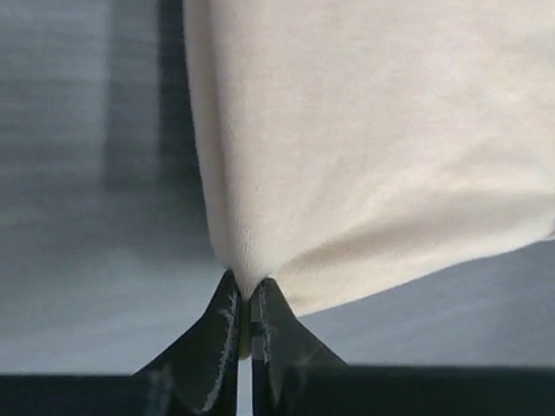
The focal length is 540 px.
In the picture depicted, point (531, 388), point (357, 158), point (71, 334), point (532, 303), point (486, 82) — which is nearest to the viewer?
point (531, 388)

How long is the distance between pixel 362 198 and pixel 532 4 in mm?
105

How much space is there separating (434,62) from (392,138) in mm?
31

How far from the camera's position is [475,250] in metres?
0.222

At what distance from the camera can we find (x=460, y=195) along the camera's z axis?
0.696 feet

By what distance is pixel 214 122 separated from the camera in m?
0.150

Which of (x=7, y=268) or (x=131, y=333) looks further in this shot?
(x=131, y=333)

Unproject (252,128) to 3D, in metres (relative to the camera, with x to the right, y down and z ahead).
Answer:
(-0.007, -0.023, 0.154)

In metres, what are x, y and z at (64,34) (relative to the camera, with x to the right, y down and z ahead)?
(-0.052, -0.042, 0.129)

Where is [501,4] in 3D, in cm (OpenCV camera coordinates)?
(8.2, -7.4, 19.9)

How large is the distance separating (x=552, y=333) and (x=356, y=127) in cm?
23.6

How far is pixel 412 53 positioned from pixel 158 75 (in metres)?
0.089

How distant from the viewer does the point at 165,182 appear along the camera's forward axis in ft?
0.512

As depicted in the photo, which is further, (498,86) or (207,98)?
(498,86)

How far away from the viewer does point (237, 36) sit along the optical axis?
0.146 metres

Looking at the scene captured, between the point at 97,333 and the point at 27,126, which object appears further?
the point at 97,333

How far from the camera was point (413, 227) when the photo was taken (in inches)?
7.80

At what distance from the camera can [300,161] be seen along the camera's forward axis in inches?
6.55

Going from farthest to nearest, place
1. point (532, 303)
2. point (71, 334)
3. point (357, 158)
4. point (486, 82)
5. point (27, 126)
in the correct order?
point (532, 303)
point (486, 82)
point (357, 158)
point (71, 334)
point (27, 126)

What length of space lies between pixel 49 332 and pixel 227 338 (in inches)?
3.05

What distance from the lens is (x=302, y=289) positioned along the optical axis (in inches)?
6.78

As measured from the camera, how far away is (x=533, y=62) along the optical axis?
21.9 cm

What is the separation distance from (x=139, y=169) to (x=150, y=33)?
37 mm
